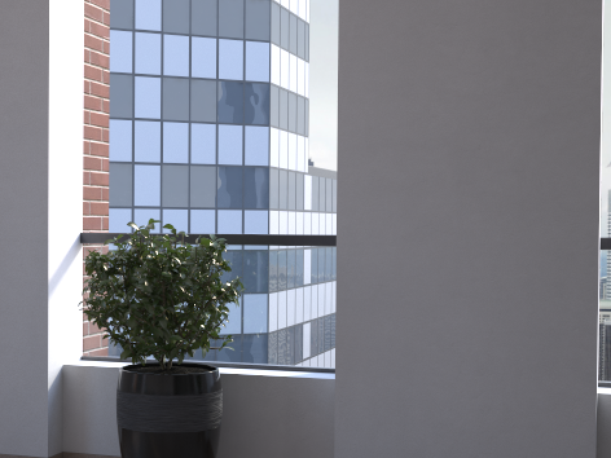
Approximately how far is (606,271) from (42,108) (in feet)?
8.14

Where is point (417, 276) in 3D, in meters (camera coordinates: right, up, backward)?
(0.44, -0.19, -4.60)

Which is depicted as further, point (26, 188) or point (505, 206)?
point (26, 188)

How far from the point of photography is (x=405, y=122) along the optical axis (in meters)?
4.61

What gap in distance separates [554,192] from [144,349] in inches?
67.2

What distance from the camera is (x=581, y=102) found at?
175 inches

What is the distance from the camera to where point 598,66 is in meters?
4.43

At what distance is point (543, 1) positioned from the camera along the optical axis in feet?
14.7

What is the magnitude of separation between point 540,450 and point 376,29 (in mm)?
1762

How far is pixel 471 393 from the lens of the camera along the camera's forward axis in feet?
14.9

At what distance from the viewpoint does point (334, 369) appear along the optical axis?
16.5ft

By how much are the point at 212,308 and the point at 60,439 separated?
1085mm

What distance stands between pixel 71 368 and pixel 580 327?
2.22m

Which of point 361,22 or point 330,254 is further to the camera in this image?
point 330,254

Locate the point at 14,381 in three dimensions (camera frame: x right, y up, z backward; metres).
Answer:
(-1.30, -0.68, -5.05)

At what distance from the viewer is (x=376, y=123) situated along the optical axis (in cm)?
464

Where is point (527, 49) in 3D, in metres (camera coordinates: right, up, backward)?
(0.84, 0.68, -4.49)

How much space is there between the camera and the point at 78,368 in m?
5.13

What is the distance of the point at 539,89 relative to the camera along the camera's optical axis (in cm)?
448

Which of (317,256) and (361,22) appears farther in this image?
(317,256)

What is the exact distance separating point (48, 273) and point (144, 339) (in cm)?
72
